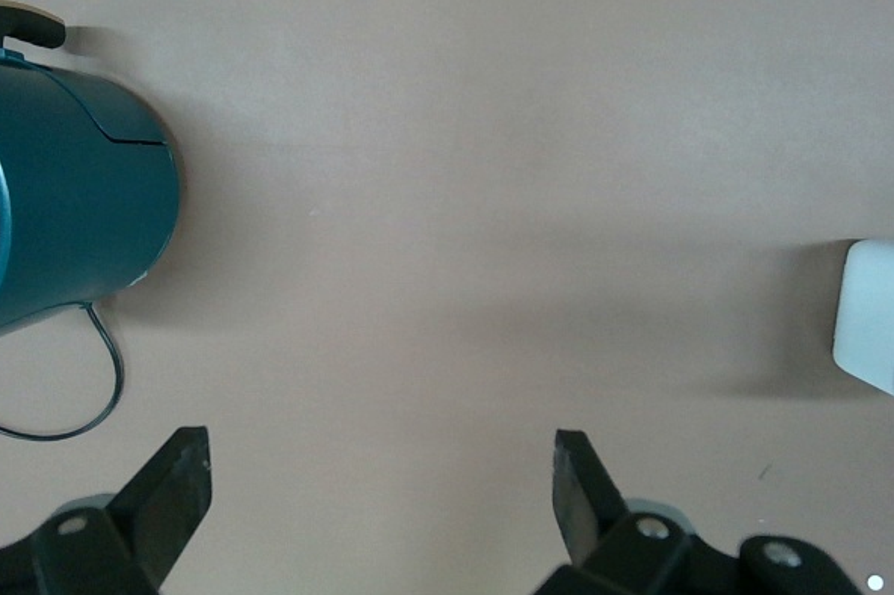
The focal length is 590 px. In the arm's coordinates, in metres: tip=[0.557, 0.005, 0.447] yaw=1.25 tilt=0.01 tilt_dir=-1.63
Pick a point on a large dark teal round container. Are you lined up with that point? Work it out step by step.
Large dark teal round container: pixel (56, 183)
Going straight down, the gripper lands at: (413, 267)
Offset right in the image ≈ -0.240 m
Offset up in the image ≈ 0.088 m
Image right, in the arm's axes = (cos(yaw), sin(yaw)) = (cos(1.25), sin(1.25)) = (0.315, 0.949)
Image up, in the arm's axes = (-sin(yaw), cos(yaw)) = (-0.949, 0.315)
Move = offset right * image right + offset up * image up = -0.240 * (0.315, 0.949) + 0.088 * (-0.949, 0.315) = (-0.159, -0.200) m
New position = tip + move = (0.557, 0.005) + (-0.159, -0.200) = (0.398, -0.195) m
Length of the move = sqrt((-0.159)^2 + (-0.200)^2) = 0.256 m
Lined up (within 0.02 m)? 0.256 >= 0.02, so no
